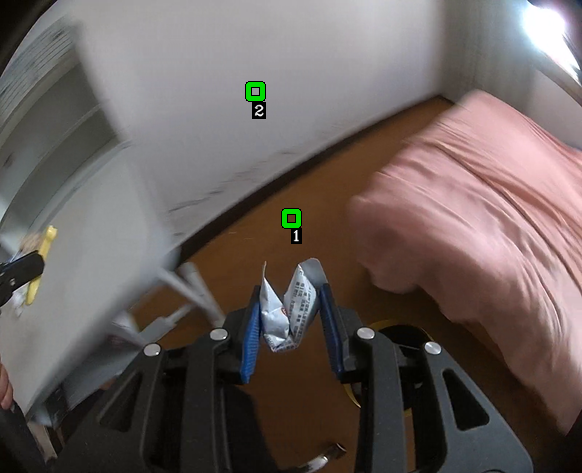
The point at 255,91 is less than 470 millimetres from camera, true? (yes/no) No
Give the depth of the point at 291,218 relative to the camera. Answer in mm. 1006 millimetres
